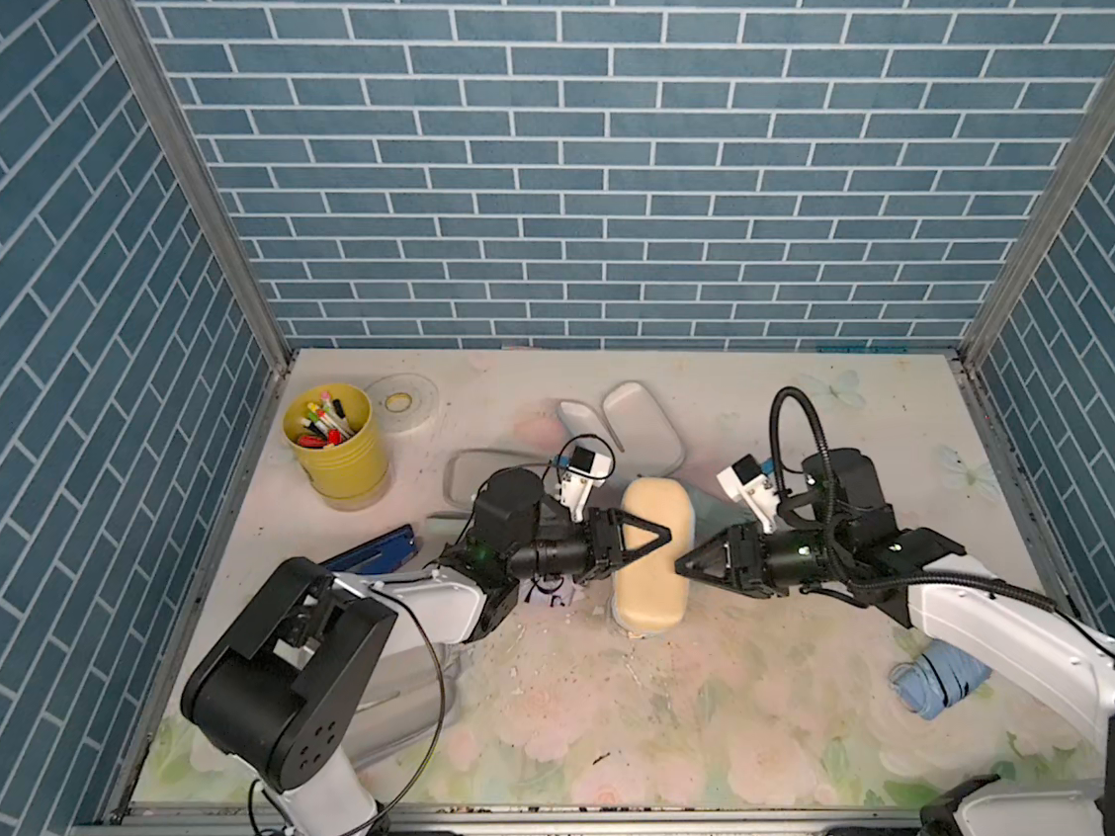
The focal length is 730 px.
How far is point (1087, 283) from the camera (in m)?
0.992
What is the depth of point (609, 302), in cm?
119.5
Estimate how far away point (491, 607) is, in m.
0.702
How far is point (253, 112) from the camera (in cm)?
94.4
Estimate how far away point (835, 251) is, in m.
1.114
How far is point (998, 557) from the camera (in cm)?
100.8
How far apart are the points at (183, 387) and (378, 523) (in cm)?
31.9
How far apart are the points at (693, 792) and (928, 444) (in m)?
0.640
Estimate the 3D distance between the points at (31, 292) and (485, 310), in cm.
61.4
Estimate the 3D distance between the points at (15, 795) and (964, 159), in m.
1.318
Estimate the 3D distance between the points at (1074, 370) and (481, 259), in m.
0.870
